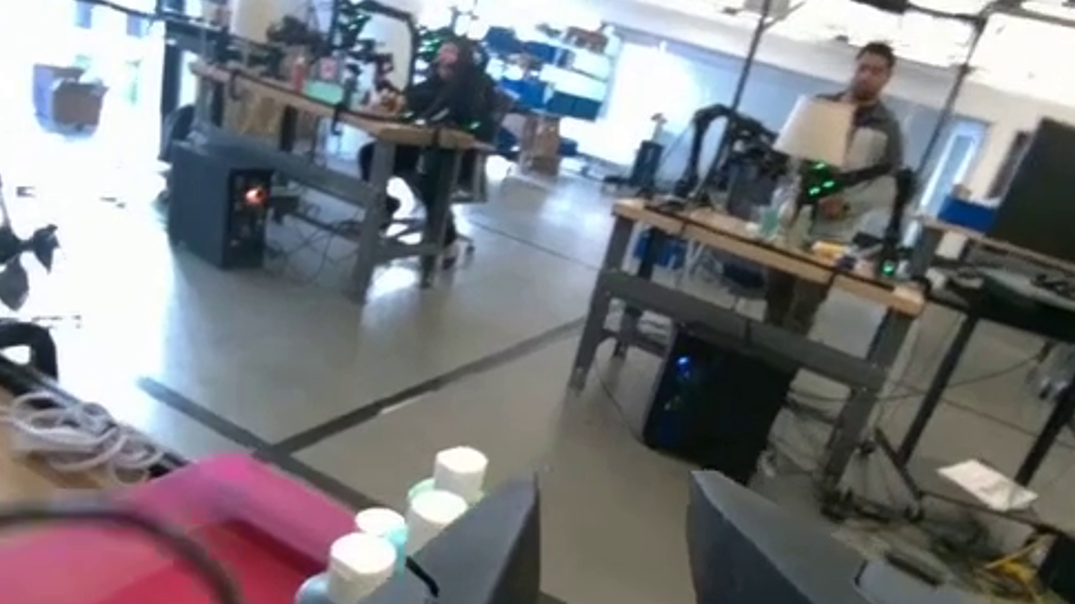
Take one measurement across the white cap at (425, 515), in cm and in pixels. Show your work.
Actual span ≈ 2.9 cm
Opposite edges: (407, 530), (454, 493)
Span in pixels = √((454 − 407)² + (530 − 493)²) = 60 px
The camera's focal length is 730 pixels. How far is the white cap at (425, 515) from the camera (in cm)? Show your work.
Depth = focal length × actual span / span in pixels = 730 × 2.9 / 60 = 35.3 cm
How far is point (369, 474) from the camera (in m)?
2.238
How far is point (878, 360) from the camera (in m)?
2.810
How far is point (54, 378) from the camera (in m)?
0.687
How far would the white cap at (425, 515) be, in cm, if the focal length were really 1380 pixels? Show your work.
Depth = focal length × actual span / span in pixels = 1380 × 2.9 / 60 = 66.7 cm
